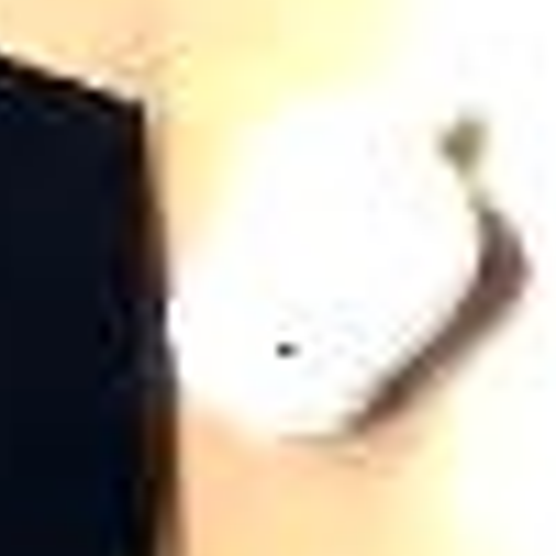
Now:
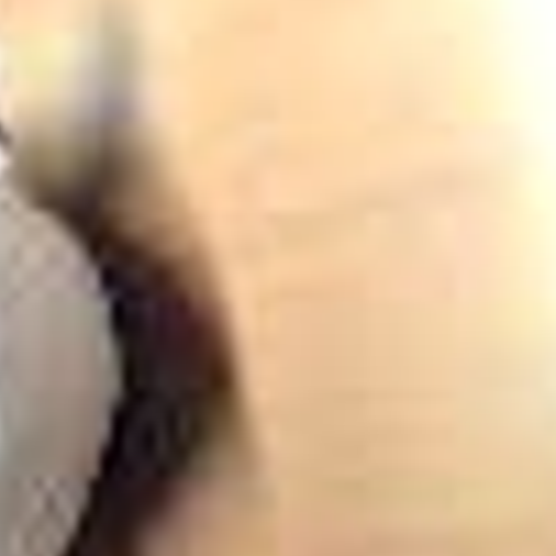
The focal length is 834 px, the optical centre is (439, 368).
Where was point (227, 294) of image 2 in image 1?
[521, 240]
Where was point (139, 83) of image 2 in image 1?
[478, 130]
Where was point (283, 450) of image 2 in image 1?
[541, 318]
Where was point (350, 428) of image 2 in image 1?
out of view
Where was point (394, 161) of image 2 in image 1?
out of view
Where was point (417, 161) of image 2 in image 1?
out of view
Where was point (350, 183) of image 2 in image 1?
out of view
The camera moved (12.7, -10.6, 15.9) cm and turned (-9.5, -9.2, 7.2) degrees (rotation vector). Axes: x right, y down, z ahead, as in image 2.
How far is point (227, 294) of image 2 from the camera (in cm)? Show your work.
Match in image 1: (521, 240)
Lens distortion: small
Corrected for the turn = (521, 240) rotated by (9.5, 9.2, -7.2) degrees = (639, 69)
Shift in x = 639 − 227 = 412 px
Pixels from centre = 639 − 439 = 200 px
Depth = (focal length × move right − pixels from centre × move ahead) ÷ shift = (834 × 12.7 − 200 × 15.9) ÷ 412 = (10591.8 − 3180) ÷ 412 = 7411.8 ÷ 412 = 18.0 cm
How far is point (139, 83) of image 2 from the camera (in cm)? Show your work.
Match in image 1: (478, 130)
Lens distortion: too large to triangulate
Estimated depth ≈ 18.1 cm
